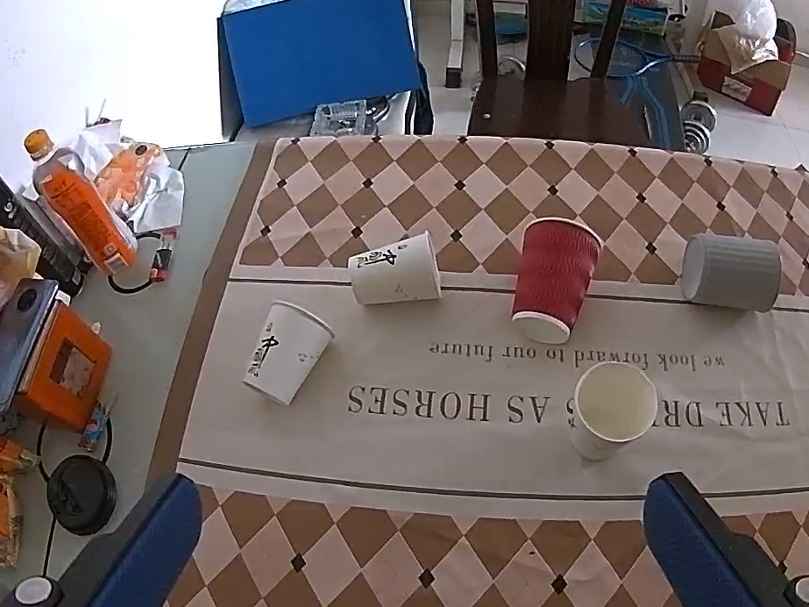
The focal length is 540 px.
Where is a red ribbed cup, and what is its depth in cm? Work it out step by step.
Position in the image: (554, 279)
Edge pixels: (535, 341), (568, 219)
Span in pixels = sqrt((568 - 535)^2 + (341 - 219)^2) = 126 px
True span ≈ 13.2 cm
Depth = focal length * true span / span in pixels = 540 * 13.2 / 126 = 56.6 cm
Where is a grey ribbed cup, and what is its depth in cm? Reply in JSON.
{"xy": [732, 270], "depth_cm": 51.8}
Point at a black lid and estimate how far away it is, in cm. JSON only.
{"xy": [83, 494], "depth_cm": 48.3}
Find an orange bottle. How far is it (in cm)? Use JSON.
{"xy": [79, 203], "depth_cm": 54.1}
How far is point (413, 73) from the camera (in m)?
1.23
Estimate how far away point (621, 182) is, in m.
0.68
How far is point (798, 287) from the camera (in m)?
0.58
